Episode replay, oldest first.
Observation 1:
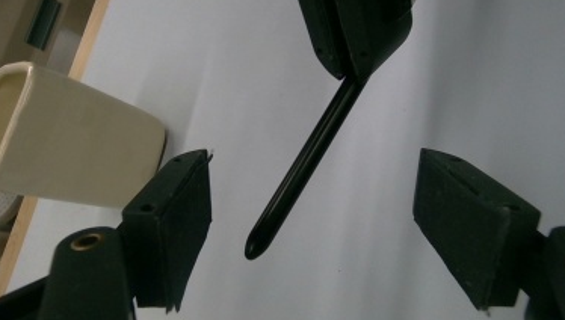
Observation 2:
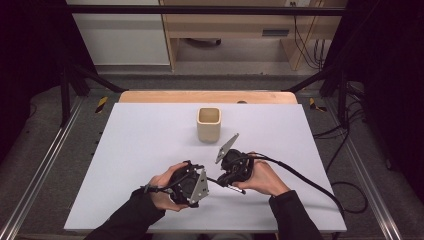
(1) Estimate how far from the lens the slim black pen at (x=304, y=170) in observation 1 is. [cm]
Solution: The slim black pen at (x=304, y=170) in observation 1 is at a depth of 10.7 cm.
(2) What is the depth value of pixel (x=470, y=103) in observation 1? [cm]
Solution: Looking through the camera, pixel (x=470, y=103) in observation 1 is about 16.5 cm away.
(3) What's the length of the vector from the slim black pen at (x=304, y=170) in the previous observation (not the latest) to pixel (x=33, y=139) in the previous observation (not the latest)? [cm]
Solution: Measured point to point, the slim black pen at (x=304, y=170) in the previous observation (not the latest) and pixel (x=33, y=139) in the previous observation (not the latest) are 18.0 cm apart.
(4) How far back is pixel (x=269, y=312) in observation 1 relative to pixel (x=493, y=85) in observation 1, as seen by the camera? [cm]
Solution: Along the depth axis, pixel (x=269, y=312) in observation 1 lies beyond pixel (x=493, y=85) in observation 1 by 3.2 cm.
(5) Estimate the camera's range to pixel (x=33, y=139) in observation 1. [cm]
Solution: The range from the camera to pixel (x=33, y=139) in observation 1 is 19.4 cm.
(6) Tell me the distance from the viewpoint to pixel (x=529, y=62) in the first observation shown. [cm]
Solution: Pixel (x=529, y=62) in the first observation shown sits 15.6 cm from the camera.
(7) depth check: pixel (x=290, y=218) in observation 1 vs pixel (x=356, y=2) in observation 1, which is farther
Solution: Of pixel (x=290, y=218) in observation 1 and pixel (x=356, y=2) in observation 1, the one farther from the camera is pixel (x=290, y=218) in observation 1.
